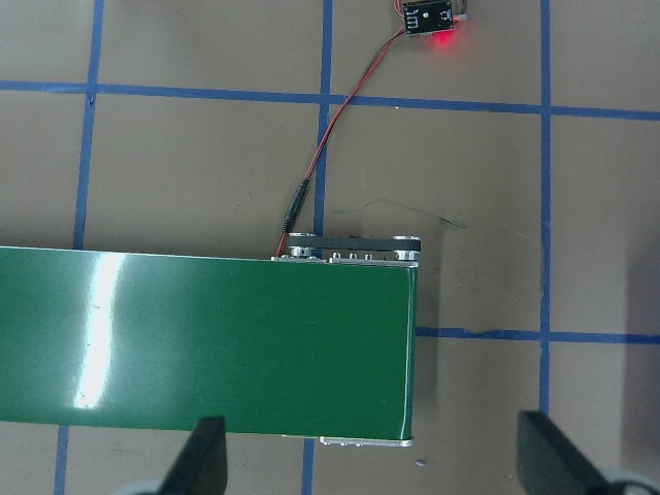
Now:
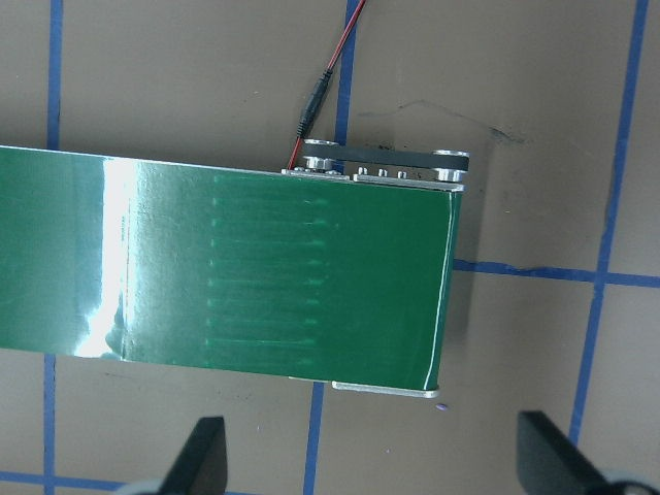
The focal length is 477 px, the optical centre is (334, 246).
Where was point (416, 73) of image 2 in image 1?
[375, 178]
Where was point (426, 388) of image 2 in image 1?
[402, 438]
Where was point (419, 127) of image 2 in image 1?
[381, 219]
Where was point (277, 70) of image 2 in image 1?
[265, 180]
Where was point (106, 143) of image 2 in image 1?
[123, 244]
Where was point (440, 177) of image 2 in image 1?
[399, 257]
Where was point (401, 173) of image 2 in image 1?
[368, 256]
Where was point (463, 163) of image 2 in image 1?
[416, 245]
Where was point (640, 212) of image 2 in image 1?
[570, 280]
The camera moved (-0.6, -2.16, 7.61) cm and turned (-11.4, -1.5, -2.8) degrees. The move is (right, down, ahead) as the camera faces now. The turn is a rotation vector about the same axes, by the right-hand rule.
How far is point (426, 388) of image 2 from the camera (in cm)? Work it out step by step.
Same point in image 1: (402, 438)
Lens distortion: small
Without the rotation = (402, 438) rotated by (11.4, 1.5, 2.8) degrees = (404, 338)
Disparity in y = 338 − 388 = -50 px
Pixels from centre = 338 − 246 = 92 px
Depth = (focal length × move down − pixels from centre × move ahead) / disparity = (477 × (-2.16) − 92 × 7.61) / (-50) = (-1030.32 − 700.12) / (-50) = -1730.44 / (-50) = 34.6 cm
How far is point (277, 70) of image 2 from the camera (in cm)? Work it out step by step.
Same point in image 1: (265, 180)
Lens distortion: small
Without the rotation = (265, 180) rotated by (11.4, 1.5, 2.8) degrees = (280, 76)
Disparity in y = 76 − 70 = 6 px, too small to triangulate
Depth ≈ 39.4 cm
